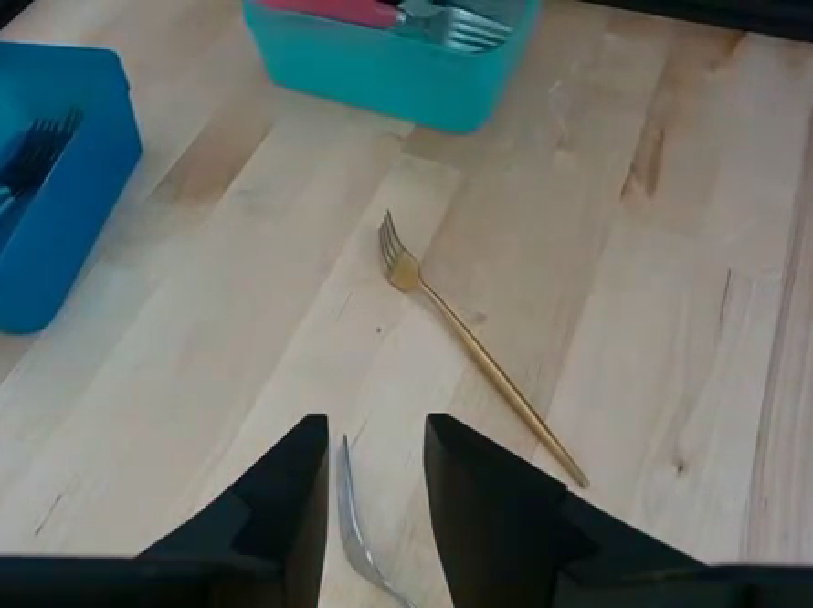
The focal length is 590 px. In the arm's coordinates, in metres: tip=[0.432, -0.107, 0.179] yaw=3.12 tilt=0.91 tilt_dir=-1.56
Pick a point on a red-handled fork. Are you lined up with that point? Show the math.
Red-handled fork: at (353, 534)
Where the gripper would land if lowered straight down: (365, 592)
Offset right in the image ≈ -0.005 m
Offset up in the image ≈ 0.026 m
Image right, in the arm's axes = (cos(yaw), sin(yaw)) = (cos(3.12), sin(3.12)) = (-1.000, 0.022)
Image up, in the arm's axes = (-sin(yaw), cos(yaw)) = (-0.022, -1.000)
Move = offset right × image right + offset up × image up = -0.005 × (-1.000, 0.022) + 0.026 × (-0.022, -1.000) = (0.004, -0.026) m
New position = tip + move = (0.432, -0.107) + (0.004, -0.026) = (0.436, -0.133) m
Length of the move = √(0.004² + (-0.026)²) = 0.026 m
Lined up (within 0.02 m)? 0.026 ≥ 0.02, so no
